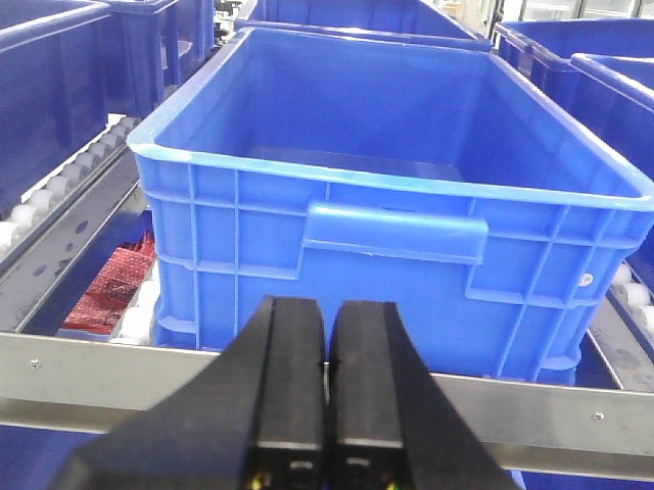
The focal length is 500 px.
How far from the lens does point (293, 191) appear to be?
0.302m

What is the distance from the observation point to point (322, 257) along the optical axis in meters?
0.321

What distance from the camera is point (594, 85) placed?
600mm

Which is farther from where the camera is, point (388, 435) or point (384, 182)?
point (384, 182)

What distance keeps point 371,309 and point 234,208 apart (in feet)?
0.671

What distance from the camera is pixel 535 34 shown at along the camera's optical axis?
95.6 centimetres

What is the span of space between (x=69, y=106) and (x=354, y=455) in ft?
1.996

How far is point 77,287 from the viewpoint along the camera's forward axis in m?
0.432

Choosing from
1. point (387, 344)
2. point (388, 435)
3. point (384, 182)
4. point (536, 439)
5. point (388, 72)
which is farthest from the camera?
point (388, 72)

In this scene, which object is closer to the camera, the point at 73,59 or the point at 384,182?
the point at 384,182

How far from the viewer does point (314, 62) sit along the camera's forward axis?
63.3 centimetres

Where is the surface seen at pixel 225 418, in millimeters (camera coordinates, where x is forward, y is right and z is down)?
(76, -13, 29)

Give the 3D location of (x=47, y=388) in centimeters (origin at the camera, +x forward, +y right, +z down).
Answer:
(36.2, -19.0, 11.8)

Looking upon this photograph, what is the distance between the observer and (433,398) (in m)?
0.086

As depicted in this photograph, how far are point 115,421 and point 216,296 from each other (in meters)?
0.136

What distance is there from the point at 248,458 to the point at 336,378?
0.026 meters

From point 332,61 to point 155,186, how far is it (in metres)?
0.387

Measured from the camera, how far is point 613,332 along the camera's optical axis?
0.415m

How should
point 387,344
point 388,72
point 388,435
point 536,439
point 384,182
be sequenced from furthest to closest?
point 388,72
point 536,439
point 384,182
point 387,344
point 388,435

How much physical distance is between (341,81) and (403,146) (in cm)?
12.2

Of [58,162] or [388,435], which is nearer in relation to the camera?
[388,435]

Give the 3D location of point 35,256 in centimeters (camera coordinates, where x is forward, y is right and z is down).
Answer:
(42.6, -23.5, 2.9)

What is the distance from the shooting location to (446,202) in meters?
0.298
